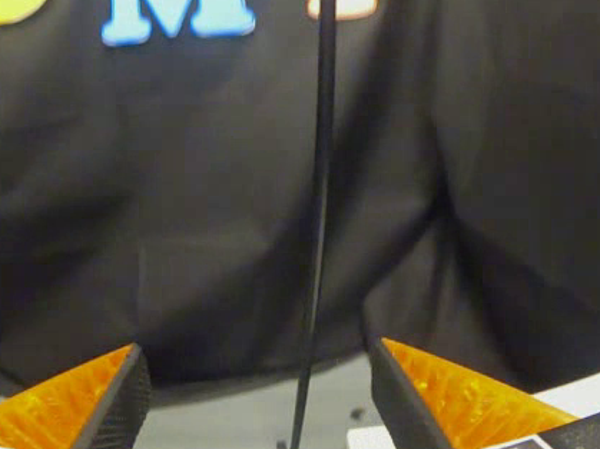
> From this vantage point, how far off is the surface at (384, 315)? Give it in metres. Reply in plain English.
1.34 meters from the camera.
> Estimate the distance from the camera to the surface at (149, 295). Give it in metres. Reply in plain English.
It's 1.11 meters away.
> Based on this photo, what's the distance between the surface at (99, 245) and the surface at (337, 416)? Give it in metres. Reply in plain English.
Close to 0.85 meters.
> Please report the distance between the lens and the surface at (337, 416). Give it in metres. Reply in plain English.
The surface at (337, 416) sits about 1.24 meters away.
